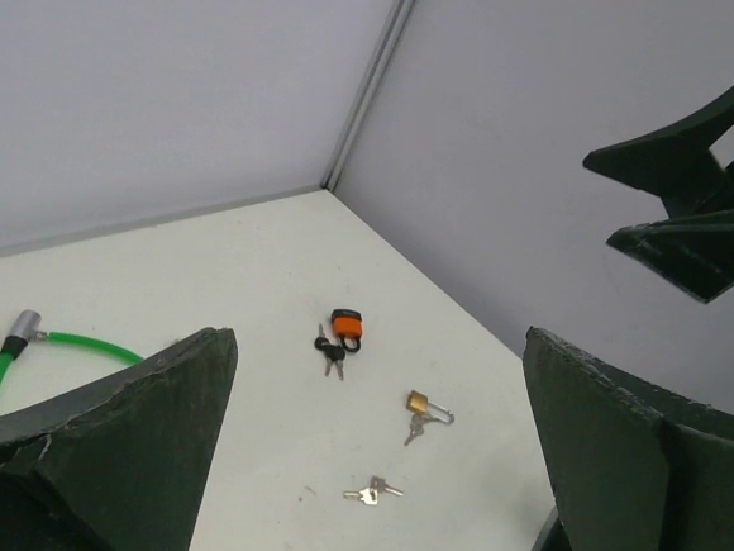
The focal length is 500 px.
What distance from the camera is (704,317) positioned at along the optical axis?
73.7 centimetres

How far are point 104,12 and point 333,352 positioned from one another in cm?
50.0

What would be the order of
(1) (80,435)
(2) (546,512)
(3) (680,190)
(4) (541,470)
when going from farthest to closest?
1. (4) (541,470)
2. (2) (546,512)
3. (3) (680,190)
4. (1) (80,435)

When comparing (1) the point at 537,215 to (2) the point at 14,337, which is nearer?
(2) the point at 14,337

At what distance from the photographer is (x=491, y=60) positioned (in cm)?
83.1

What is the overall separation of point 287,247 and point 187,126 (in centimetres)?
25.2

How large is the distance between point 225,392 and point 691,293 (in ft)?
1.05

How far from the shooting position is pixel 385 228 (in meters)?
1.06

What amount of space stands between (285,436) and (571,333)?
1.789 feet

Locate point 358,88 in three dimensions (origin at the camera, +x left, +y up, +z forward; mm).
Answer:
(16, 368, 974)

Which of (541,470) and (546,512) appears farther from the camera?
(541,470)

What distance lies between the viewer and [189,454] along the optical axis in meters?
0.12

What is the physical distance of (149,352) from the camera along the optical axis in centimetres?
61.0

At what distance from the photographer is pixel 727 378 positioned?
740mm

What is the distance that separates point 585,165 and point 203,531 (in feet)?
1.59

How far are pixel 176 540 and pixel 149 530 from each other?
0.58 inches

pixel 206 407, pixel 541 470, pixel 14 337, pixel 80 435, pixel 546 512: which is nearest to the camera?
pixel 80 435

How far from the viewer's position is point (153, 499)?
0.323 ft

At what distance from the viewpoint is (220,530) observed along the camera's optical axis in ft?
1.61

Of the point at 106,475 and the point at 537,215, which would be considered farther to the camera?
the point at 537,215

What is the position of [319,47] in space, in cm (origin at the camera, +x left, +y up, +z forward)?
(7.9, 38.0, 82.7)

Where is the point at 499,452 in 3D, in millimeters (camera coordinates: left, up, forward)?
(-191, -255, 709)

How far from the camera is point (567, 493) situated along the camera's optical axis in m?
0.11
